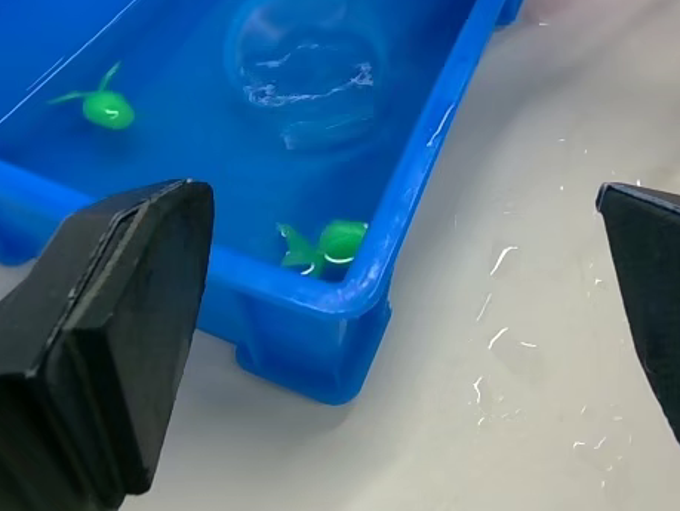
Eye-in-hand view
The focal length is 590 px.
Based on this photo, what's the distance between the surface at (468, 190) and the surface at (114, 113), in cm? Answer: Around 16.5 cm
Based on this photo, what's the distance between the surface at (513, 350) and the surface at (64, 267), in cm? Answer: Around 20.4 cm
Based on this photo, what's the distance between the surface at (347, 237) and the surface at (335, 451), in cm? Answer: Around 8.4 cm
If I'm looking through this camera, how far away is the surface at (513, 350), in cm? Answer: Around 23.7 cm
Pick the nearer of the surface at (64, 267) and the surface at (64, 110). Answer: The surface at (64, 267)
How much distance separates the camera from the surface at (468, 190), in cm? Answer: Around 27.9 cm
